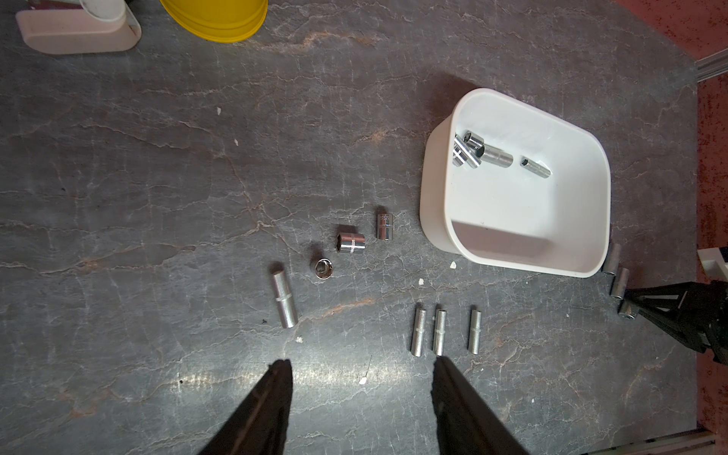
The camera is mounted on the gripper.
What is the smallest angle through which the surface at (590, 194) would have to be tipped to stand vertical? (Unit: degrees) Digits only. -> 1
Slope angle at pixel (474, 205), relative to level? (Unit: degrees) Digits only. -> 0
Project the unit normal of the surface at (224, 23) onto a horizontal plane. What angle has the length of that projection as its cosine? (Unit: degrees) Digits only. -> 0
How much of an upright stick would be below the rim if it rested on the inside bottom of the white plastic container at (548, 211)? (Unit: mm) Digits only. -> 63
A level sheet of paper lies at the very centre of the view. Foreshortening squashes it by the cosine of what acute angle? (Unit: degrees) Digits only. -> 21
